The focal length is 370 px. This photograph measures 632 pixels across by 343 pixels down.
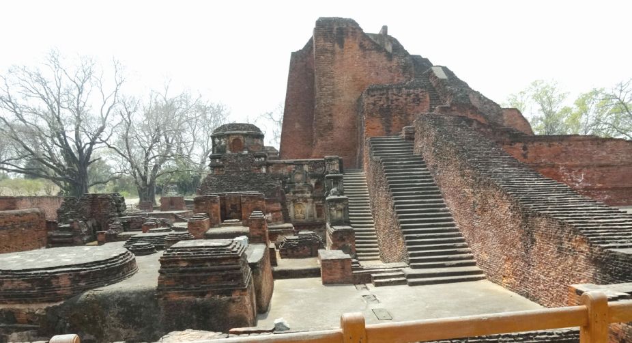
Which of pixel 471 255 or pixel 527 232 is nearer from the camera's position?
pixel 527 232

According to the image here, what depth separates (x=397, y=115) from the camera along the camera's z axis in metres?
14.4

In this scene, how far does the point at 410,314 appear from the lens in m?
5.64

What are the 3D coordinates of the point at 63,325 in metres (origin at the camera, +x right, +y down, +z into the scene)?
(-3.10, 1.89, 4.51)

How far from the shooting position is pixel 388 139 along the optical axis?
13.1 m

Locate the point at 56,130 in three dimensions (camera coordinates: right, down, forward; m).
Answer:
(-15.69, -2.49, 22.20)

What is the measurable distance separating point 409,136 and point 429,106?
103 inches

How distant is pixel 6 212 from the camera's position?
10773 mm

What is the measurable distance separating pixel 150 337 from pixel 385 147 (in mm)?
9446

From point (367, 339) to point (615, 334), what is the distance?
367 cm

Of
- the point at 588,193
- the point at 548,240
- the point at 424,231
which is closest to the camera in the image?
the point at 548,240

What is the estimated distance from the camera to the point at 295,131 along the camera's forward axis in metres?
19.2

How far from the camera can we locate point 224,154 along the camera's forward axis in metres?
13.2

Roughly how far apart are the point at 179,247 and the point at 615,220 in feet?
20.7

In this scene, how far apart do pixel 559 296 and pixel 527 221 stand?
1252 millimetres

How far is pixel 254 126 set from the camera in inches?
552

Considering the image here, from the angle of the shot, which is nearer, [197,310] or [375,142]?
[197,310]

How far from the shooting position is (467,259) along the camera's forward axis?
25.7ft

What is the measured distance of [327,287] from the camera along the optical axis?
7.28 m

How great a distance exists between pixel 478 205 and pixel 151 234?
25.2 ft

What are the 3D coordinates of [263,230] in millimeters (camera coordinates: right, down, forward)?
(-1138, 1286, 8008)

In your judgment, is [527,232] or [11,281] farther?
[527,232]

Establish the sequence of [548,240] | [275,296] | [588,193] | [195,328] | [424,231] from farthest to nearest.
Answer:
[588,193], [424,231], [275,296], [548,240], [195,328]
